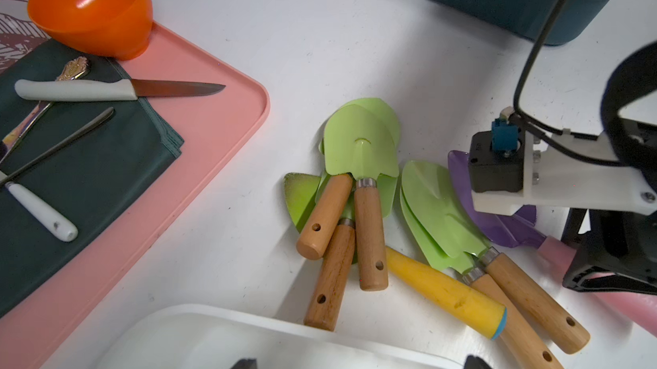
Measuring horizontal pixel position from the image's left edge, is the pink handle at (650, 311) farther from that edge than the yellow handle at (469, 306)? yes
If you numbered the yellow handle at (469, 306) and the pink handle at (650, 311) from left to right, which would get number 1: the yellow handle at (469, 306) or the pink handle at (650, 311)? the yellow handle
